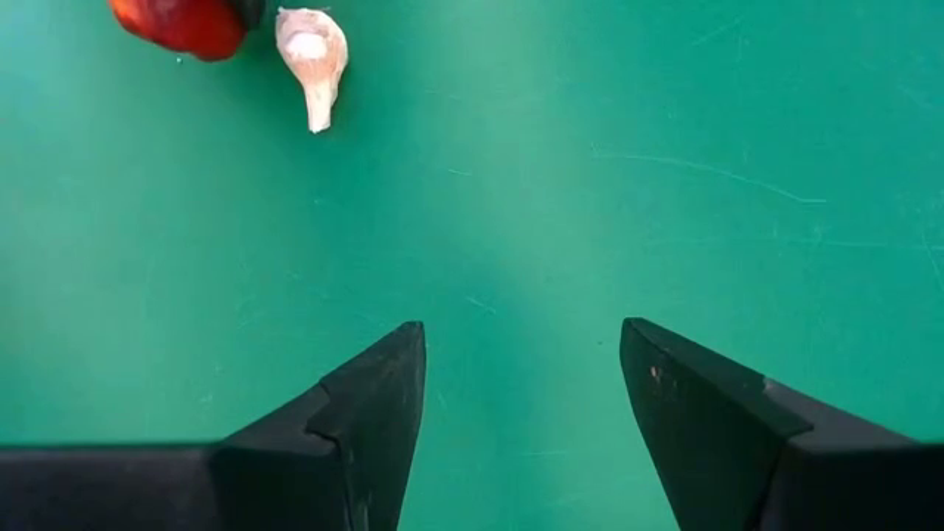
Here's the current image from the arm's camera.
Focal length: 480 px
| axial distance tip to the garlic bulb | 8.0 inches |
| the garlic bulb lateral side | Left |
